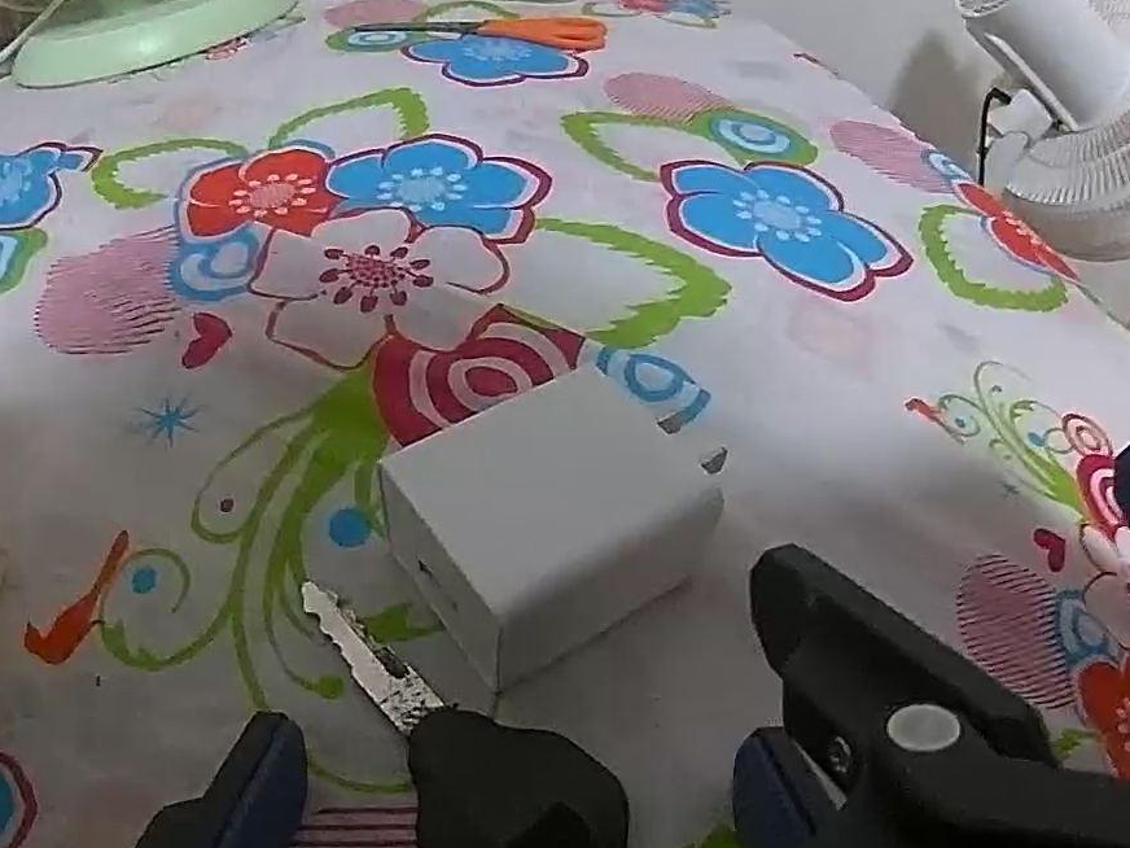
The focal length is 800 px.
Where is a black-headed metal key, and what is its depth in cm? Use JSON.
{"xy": [517, 826], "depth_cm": 11.0}
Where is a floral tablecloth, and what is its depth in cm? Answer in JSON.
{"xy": [765, 341], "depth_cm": 19.0}
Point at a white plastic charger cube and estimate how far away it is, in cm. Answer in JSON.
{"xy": [552, 542], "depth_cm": 12.0}
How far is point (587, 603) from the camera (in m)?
0.126
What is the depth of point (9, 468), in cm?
15.8
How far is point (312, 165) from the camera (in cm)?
24.3
